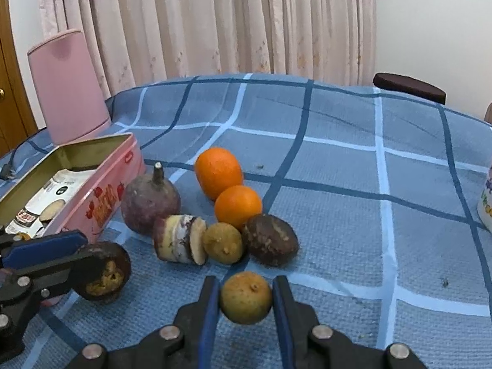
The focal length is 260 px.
Q: closer to camera: the tall pink container @ [70, 97] or the pink tin box @ [115, 156]?
A: the pink tin box
Q: How wide does the small brown fruit @ [245, 302] measure (cm)?
A: 2.4 cm
Q: What's the camera depth reading for the small brown fruit @ [245, 302] (cm)?
A: 10.6 cm
